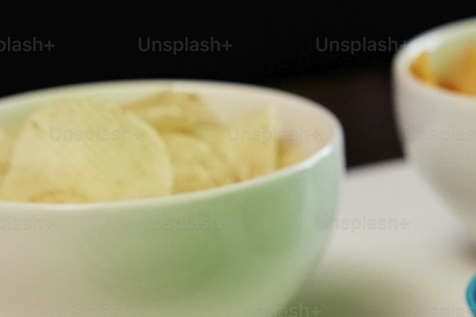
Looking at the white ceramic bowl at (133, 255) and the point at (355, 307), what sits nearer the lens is the white ceramic bowl at (133, 255).
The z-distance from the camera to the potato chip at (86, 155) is 62.3 cm.
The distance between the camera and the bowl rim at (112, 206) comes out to 60.0 cm.
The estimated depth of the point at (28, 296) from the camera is 61.4 cm.
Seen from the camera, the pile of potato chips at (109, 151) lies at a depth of 62.4 cm.
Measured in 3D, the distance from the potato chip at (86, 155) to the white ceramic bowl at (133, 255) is 4.1 cm.
